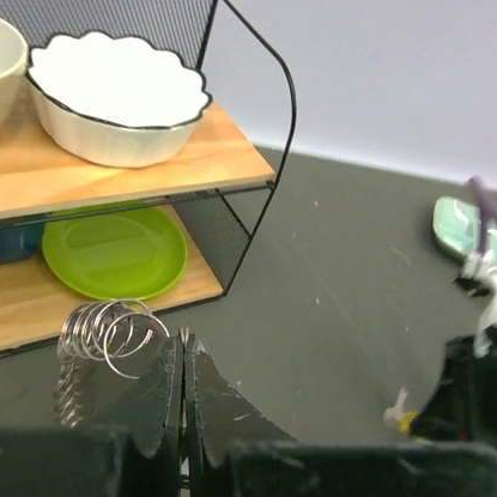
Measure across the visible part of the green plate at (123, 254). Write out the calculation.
Real span ≈ 14.6 cm
Opposite edges: (49, 268), (185, 247)
Span in the image = √((185 − 49)² + (268 − 247)²) = 138 px
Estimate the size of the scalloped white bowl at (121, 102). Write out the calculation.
Real span ≈ 12.3 cm
Opposite edges: (31, 89), (203, 112)
Span in the image = √((203 − 31)² + (112 − 89)²) = 174 px
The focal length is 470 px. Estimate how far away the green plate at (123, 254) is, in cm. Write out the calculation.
Distance from the camera = focal length × real span / span in the image = 470 × 14.6 / 138 = 49.7 cm
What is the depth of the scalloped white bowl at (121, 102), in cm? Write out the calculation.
Distance from the camera = focal length × real span / span in the image = 470 × 12.3 / 174 = 33.2 cm
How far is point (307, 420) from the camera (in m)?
0.45
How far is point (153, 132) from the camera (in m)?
0.32
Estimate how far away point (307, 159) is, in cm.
74.2
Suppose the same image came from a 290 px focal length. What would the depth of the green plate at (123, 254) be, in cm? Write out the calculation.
Distance from the camera = focal length × real span / span in the image = 290 × 14.6 / 138 = 30.7 cm
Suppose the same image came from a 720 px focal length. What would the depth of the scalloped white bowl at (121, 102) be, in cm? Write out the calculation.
Distance from the camera = focal length × real span / span in the image = 720 × 12.3 / 174 = 50.9 cm
